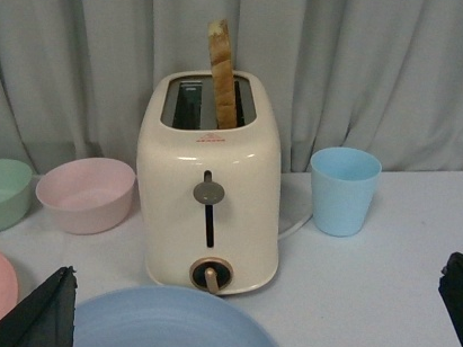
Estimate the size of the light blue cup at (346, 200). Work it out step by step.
Physical size ≈ 10.1 cm
Opposite edges: (346, 148), (346, 236)
Size in the image = 236 − 148 = 88 px
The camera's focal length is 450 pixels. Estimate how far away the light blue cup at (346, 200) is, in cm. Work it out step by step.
Depth = focal length × physical size / size in the image = 450 × 10.1 / 88 = 51.6 cm
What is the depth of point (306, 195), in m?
0.577
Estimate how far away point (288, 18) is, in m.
0.483
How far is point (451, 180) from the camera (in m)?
0.604
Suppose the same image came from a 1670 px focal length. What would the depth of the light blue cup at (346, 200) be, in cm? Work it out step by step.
Depth = focal length × physical size / size in the image = 1670 × 10.1 / 88 = 191.7 cm
